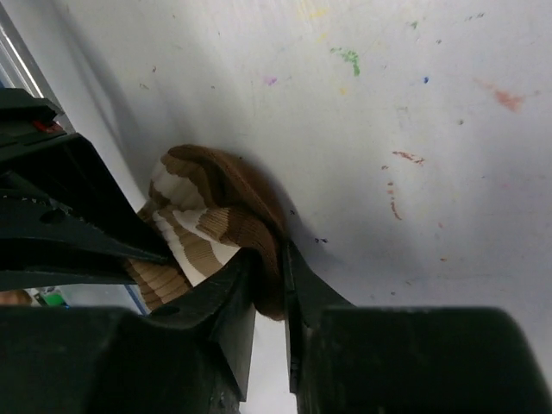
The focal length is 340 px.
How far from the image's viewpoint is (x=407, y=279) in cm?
11.8

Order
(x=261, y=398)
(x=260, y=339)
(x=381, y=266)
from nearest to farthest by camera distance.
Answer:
(x=381, y=266), (x=260, y=339), (x=261, y=398)

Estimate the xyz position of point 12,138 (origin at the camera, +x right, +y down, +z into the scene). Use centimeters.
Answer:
(-9.9, -2.5, 12.3)

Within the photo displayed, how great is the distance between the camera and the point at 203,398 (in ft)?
0.208

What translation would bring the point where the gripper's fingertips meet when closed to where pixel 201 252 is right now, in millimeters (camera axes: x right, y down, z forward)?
(-37, 6, 25)

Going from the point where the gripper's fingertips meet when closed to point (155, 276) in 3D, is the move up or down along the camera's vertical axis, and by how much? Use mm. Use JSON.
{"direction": "down", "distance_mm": 20}

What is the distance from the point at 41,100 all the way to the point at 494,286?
0.633ft

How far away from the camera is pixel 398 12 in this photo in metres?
0.080

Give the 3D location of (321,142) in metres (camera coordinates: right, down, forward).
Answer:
(0.013, -0.021, 0.112)

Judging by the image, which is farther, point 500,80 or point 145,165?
point 145,165

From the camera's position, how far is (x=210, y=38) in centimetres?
11.9

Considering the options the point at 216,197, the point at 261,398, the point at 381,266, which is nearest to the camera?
the point at 381,266

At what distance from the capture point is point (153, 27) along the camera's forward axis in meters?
0.134

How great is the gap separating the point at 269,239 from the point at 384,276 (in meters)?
0.045

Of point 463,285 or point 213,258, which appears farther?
point 213,258

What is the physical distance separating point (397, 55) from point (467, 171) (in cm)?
3.5

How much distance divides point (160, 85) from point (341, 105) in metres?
0.089

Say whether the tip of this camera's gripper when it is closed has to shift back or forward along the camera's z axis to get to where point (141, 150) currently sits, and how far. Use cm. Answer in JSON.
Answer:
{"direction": "forward", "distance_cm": 4.0}

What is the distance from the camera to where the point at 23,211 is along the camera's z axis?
114mm

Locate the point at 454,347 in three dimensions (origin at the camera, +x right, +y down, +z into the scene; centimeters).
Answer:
(1.6, 1.3, 3.2)

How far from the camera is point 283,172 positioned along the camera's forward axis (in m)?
0.129

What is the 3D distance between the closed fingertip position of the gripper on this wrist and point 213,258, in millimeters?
39

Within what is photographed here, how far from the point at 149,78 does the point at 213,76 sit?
0.043m

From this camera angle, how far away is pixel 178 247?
18.2 centimetres

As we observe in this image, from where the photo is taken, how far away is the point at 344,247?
0.129 meters

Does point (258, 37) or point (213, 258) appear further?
point (213, 258)

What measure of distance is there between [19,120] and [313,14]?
0.421 ft
